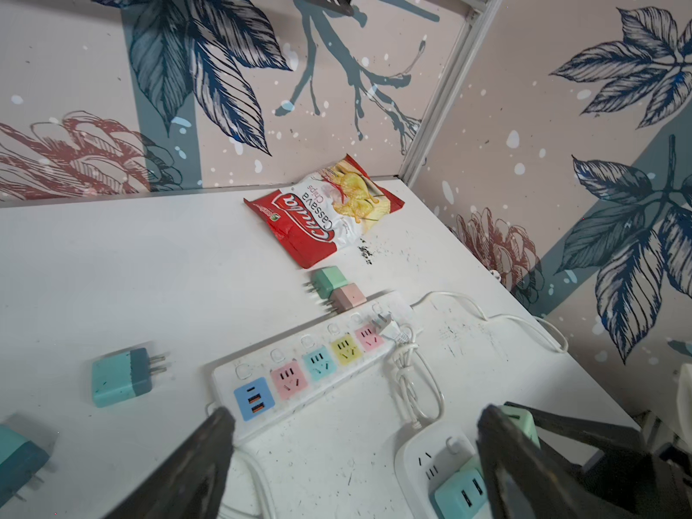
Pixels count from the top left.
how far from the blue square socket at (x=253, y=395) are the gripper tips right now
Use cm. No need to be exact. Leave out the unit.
27
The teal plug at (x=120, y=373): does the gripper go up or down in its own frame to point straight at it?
down
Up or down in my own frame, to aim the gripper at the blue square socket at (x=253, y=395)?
down
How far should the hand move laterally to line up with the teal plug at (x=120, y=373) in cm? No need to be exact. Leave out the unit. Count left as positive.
23
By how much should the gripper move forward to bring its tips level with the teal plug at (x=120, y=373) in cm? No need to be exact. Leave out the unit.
15
